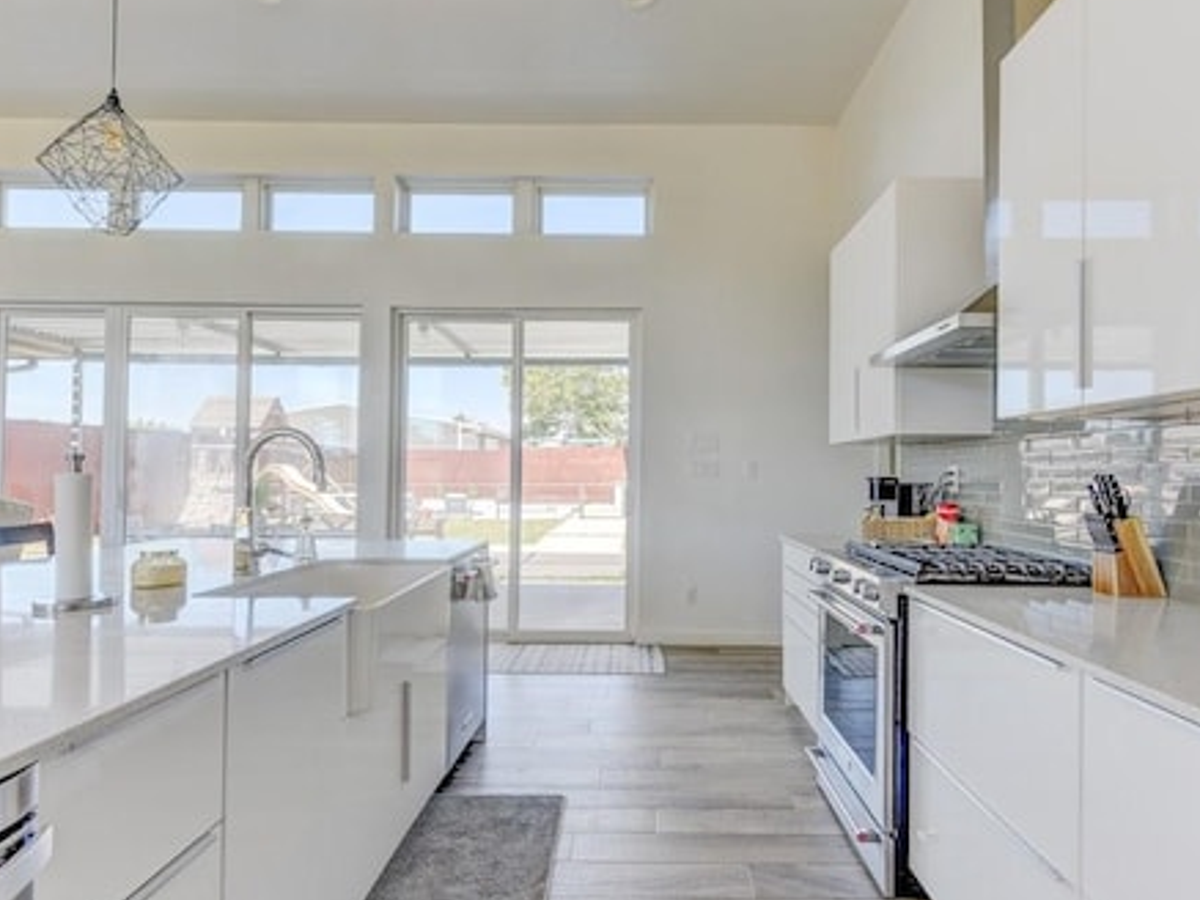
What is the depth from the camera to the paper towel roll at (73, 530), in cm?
156.6
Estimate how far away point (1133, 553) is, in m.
1.99
